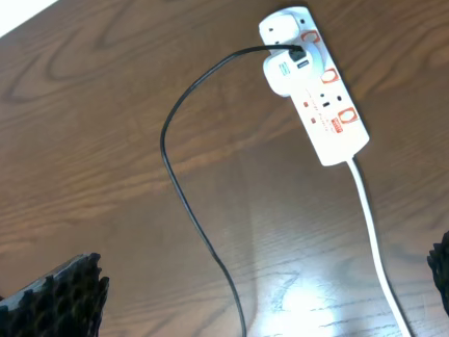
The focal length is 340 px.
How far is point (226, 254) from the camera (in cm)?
46.8
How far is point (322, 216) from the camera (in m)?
0.44
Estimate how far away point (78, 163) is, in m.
0.53
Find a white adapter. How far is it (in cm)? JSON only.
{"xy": [302, 75], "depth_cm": 38.8}
